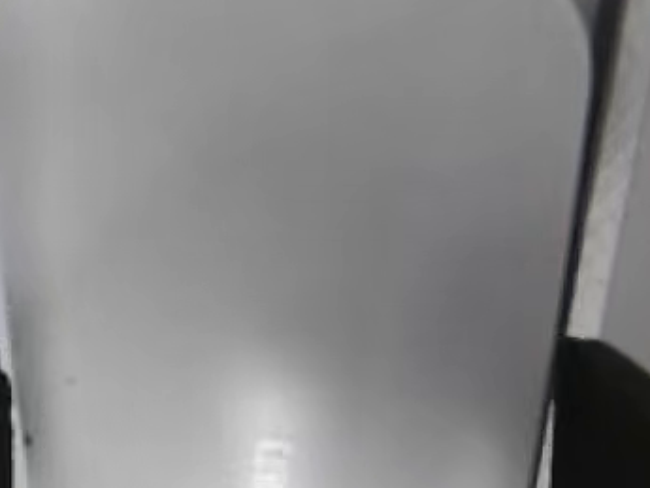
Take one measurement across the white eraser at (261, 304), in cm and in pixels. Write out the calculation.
True span ≈ 6.5 cm
Opposite edges: (10, 304), (556, 304)
Span in pixels = 556 - 10 = 546 px
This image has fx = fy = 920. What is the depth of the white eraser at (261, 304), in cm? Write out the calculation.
Distance = focal length * true span / span in pixels = 920 * 6.5 / 546 = 11.0 cm
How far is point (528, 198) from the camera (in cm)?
10.3
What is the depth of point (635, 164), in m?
0.133
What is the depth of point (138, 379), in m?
0.109
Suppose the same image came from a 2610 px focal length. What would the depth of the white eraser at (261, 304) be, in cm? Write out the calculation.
Distance = focal length * true span / span in pixels = 2610 * 6.5 / 546 = 31.1 cm
